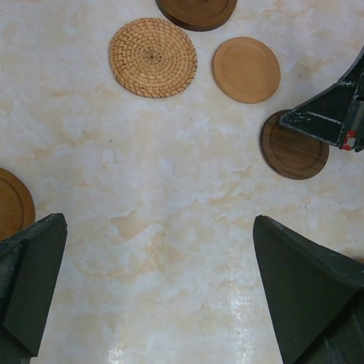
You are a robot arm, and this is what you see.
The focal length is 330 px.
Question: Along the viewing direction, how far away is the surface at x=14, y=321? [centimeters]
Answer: roughly 9.3 cm

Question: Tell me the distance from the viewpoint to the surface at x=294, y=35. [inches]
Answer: roughly 17.8 in

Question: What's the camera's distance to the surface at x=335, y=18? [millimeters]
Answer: roughly 475 mm

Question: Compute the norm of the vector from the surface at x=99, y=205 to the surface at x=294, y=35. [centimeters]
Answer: roughly 34.6 cm

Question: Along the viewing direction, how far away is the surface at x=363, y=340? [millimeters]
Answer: roughly 72 mm

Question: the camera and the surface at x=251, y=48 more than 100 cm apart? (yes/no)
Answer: no

